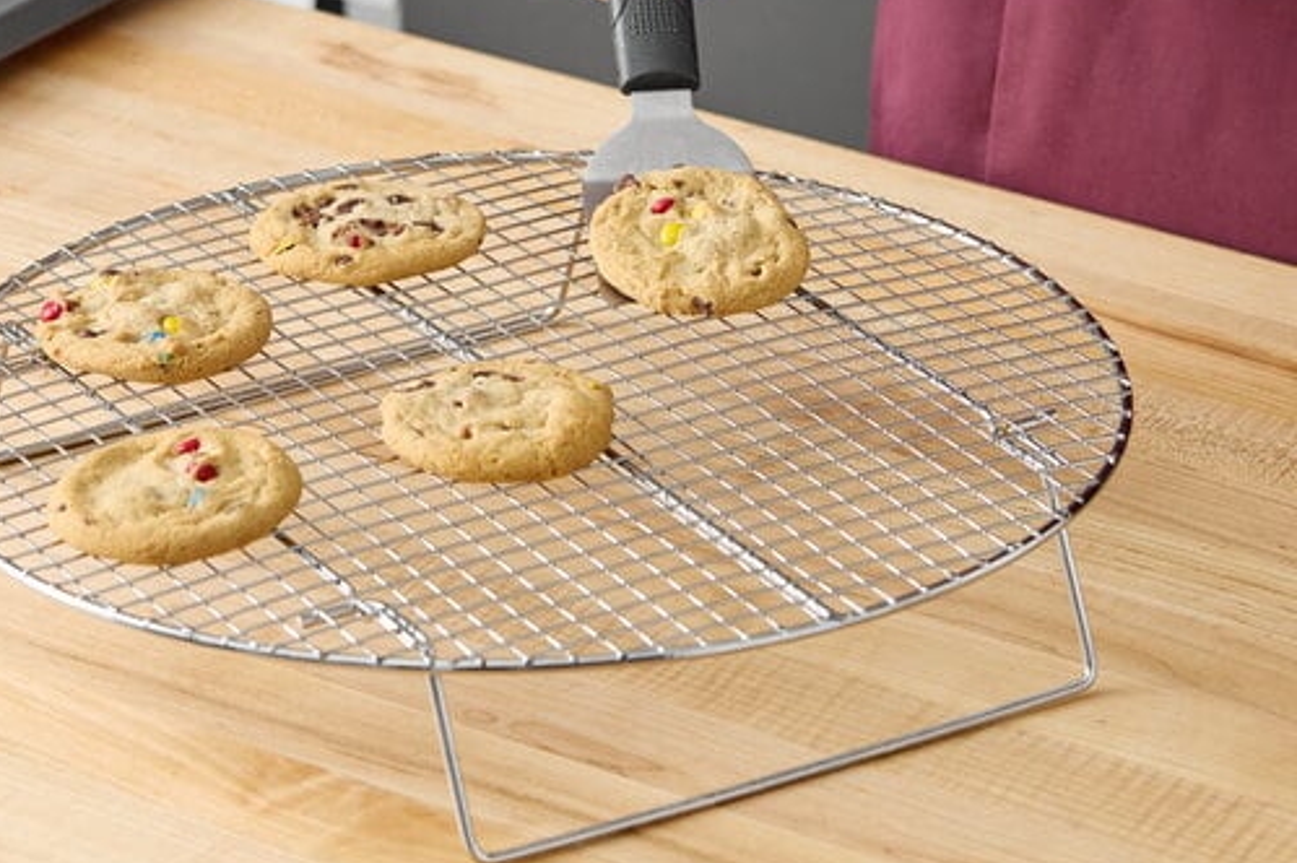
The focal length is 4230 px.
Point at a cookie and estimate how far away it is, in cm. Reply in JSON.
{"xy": [175, 495], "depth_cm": 125.9}
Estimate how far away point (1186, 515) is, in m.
1.33
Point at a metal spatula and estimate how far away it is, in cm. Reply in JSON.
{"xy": [656, 40], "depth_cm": 135.4}
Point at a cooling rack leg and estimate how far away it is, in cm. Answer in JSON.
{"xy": [775, 775], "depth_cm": 121.9}
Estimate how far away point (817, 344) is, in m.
1.40
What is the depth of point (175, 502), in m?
1.25
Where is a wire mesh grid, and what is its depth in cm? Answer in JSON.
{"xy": [604, 549], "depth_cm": 129.3}
